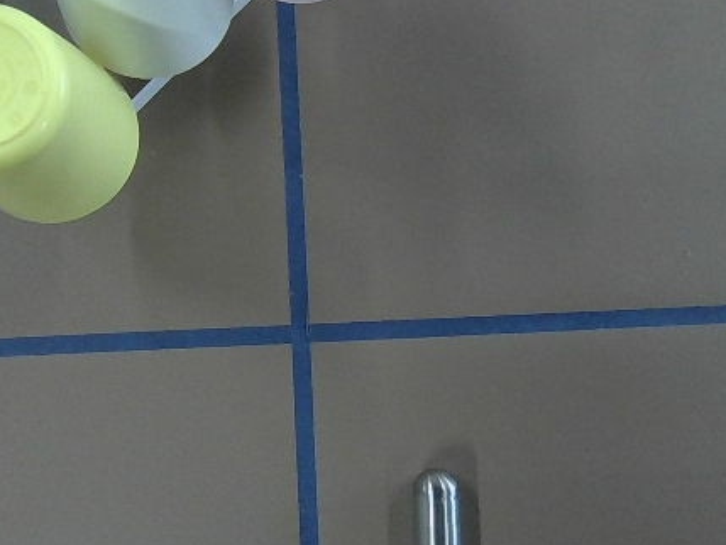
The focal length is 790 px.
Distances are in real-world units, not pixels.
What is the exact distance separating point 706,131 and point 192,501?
334mm

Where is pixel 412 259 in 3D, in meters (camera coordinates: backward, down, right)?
(-0.417, -0.007, 0.026)

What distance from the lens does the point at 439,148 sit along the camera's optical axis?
419 mm

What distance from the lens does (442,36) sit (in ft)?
1.384

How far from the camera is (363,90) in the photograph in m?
0.420

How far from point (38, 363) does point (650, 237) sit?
1.081 feet

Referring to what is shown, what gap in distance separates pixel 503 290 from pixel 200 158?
175mm

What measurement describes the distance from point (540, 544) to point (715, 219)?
0.194 metres

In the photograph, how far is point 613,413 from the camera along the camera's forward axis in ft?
1.365

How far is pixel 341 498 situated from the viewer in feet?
1.346

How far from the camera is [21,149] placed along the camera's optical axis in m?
0.261

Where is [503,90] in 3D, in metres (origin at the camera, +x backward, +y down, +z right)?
(-0.421, -0.096, 0.074)

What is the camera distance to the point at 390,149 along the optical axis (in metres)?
0.419

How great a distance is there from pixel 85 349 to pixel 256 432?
0.100 m

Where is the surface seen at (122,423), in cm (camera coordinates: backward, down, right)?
(-40.9, 8.0, -12.6)

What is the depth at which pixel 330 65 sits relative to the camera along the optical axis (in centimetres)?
42.0

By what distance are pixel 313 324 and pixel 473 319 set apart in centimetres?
8.4

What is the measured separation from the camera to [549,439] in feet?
1.360
